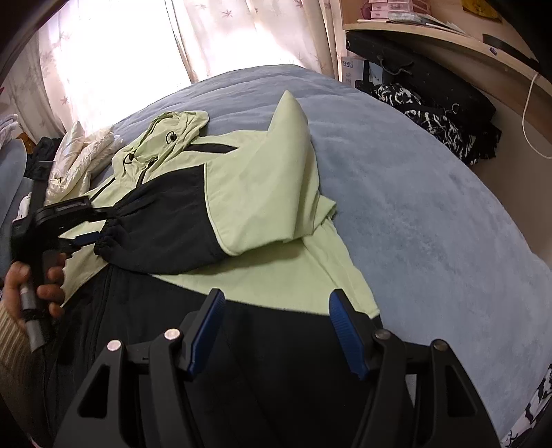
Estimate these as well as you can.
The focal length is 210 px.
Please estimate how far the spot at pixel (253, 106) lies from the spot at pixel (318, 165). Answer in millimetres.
It comes to 314 mm.
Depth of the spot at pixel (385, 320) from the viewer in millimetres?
Depth: 131 mm.
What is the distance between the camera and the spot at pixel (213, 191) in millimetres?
The depth is 246 mm.
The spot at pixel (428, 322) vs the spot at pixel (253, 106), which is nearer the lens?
The spot at pixel (428, 322), I think.
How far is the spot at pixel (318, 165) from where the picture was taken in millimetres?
259 mm, roughly.
